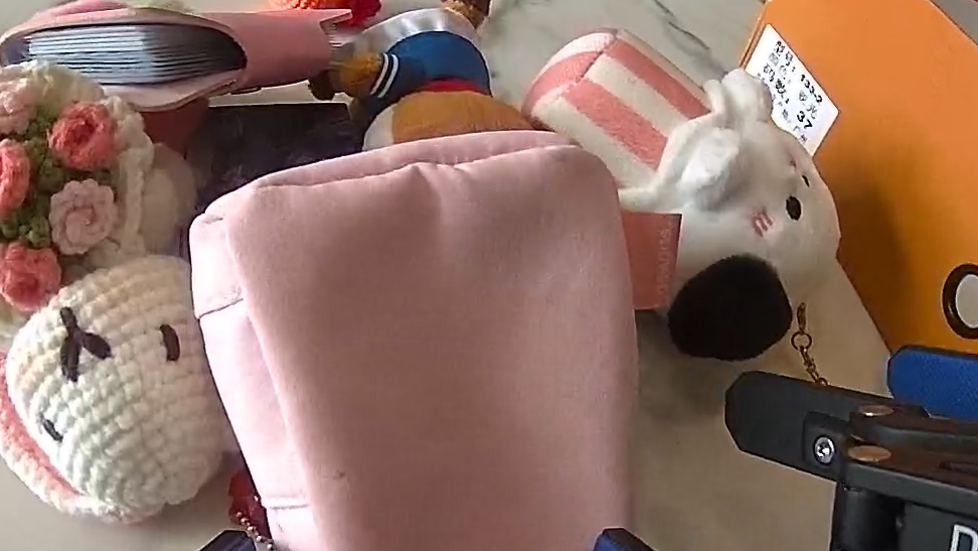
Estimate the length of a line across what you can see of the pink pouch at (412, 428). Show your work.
Physical span ≈ 8.0 cm
Edge pixels: (244, 456), (634, 393)
Apparent span = √((634 - 244)² + (456 - 393)²) = 395 px
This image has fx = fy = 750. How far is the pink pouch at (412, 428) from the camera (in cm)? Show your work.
Depth = focal length × physical span / apparent span = 750 × 8.0 / 395 = 15.2 cm
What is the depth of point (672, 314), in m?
0.21
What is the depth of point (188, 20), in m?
0.18
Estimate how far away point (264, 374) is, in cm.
13.6
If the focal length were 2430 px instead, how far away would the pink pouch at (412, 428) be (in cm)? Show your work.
Depth = focal length × physical span / apparent span = 2430 × 8.0 / 395 = 49.2 cm
